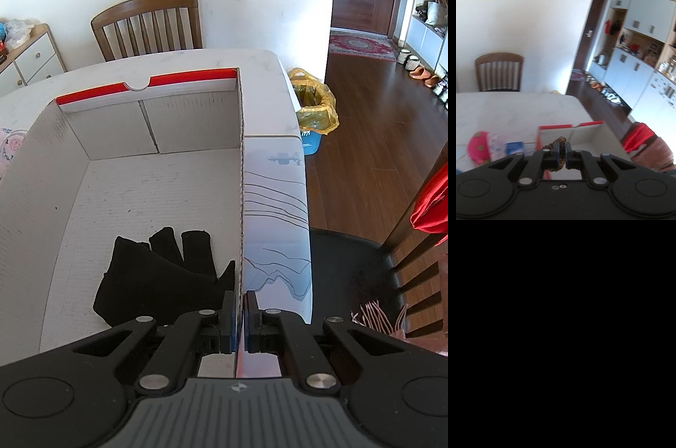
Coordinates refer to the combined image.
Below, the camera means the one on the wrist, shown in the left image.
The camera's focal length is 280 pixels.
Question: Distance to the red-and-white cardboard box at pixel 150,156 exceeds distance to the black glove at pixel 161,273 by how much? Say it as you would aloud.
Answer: four inches

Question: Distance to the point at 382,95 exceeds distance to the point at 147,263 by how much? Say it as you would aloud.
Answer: fifty-one inches

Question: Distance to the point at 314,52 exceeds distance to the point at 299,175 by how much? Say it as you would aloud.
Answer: thirty inches

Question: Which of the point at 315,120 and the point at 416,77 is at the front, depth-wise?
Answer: the point at 315,120

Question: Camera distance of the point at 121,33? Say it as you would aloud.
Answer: thirty-seven inches

